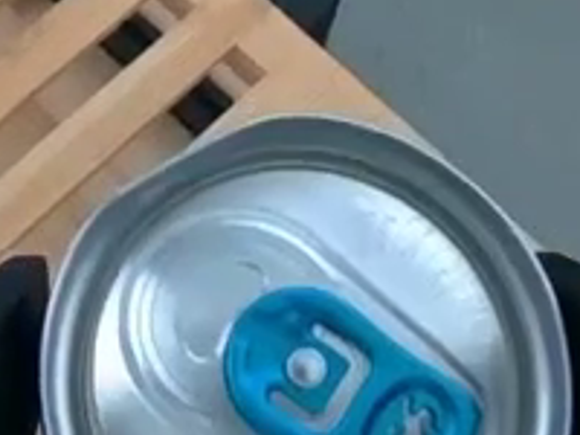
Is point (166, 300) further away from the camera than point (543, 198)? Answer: No
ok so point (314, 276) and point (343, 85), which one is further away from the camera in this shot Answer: Point (343, 85)
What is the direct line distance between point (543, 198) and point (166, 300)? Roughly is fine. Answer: 1254mm
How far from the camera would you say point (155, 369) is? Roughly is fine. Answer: 91mm
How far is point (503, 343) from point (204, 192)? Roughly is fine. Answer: 33mm
